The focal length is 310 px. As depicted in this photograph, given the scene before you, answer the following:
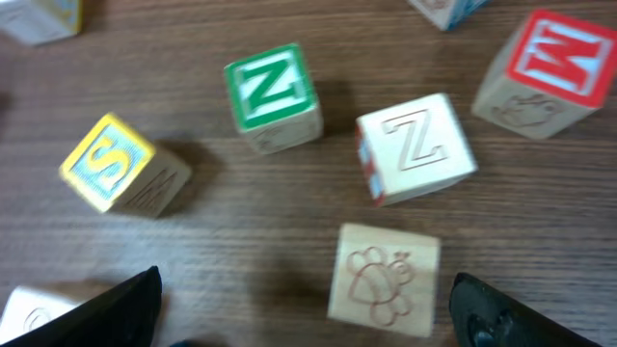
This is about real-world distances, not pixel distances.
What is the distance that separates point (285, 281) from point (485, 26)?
0.490 feet

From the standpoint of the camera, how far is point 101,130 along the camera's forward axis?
12.2 centimetres

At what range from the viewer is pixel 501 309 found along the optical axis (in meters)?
0.071

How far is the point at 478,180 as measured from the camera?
13.1cm

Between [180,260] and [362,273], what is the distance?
0.083m

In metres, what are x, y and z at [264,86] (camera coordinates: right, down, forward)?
(-0.016, -0.033, 0.119)

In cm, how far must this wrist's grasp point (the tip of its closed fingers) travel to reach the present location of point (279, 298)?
3.9

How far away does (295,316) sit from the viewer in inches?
4.97

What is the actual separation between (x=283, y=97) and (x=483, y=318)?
9.2 cm

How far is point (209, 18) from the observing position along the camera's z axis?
16.9cm

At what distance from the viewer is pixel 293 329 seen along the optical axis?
0.410ft

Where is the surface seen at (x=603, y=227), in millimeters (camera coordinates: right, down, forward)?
(116, 22, 121)

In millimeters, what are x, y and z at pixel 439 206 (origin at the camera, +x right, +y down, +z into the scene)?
(56, 14, 130)

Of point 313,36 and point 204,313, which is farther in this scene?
point 313,36

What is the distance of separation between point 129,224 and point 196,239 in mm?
34

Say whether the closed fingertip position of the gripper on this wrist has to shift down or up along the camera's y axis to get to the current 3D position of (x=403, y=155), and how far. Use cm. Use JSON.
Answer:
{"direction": "up", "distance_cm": 4.1}

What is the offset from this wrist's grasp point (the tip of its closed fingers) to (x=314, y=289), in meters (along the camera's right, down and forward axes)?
(0.004, 0.013, 0.033)

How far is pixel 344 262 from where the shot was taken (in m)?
0.101

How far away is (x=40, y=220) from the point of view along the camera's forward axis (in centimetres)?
15.1

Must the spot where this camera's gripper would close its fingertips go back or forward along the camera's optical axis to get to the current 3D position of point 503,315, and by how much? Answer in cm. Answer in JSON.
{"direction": "back", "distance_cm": 2.4}

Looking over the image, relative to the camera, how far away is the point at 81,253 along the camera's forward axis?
0.144 meters

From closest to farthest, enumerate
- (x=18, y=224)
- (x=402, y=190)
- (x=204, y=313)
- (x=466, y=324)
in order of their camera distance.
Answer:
(x=466, y=324) → (x=402, y=190) → (x=204, y=313) → (x=18, y=224)

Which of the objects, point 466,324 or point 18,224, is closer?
point 466,324

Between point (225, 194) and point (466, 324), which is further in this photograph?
point (225, 194)

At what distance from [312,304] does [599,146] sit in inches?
5.31

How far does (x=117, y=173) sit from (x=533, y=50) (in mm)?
157

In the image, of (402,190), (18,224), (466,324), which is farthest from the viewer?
(18,224)
